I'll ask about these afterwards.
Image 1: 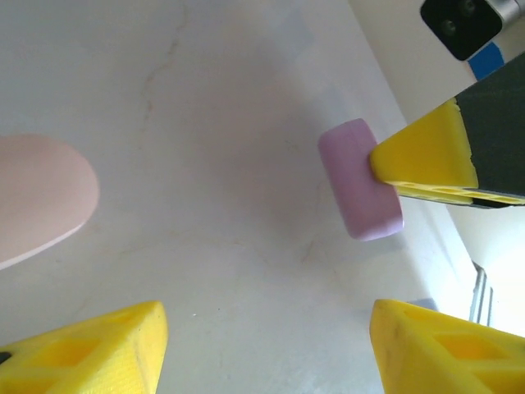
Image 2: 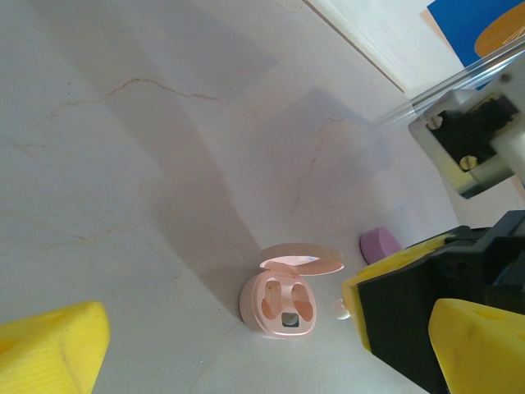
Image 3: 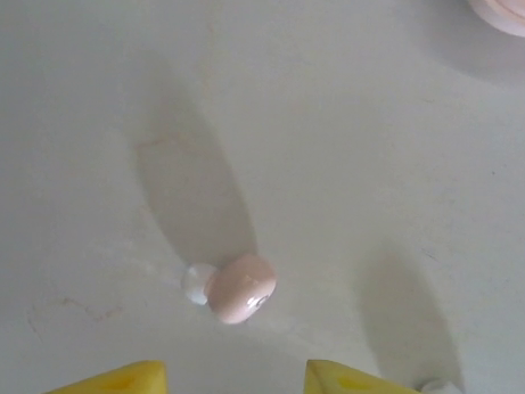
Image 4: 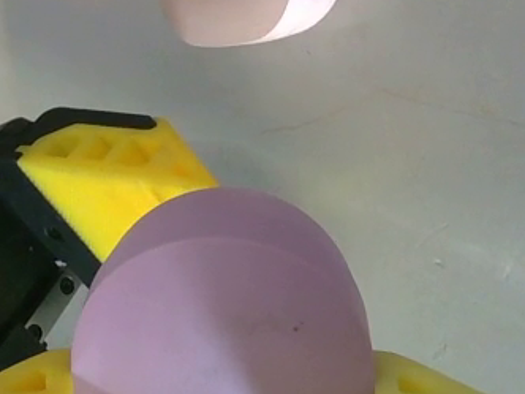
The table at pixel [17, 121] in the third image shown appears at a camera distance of 13.8 centimetres.
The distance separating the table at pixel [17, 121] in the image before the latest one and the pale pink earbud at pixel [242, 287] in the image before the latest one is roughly 8.8 centimetres.
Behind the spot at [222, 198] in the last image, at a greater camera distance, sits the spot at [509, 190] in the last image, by 6.3 centimetres.
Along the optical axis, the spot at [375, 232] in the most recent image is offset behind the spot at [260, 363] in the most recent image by 10.6 centimetres.
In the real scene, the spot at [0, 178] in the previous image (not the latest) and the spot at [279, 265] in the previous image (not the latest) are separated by 9.6 centimetres, point to point.
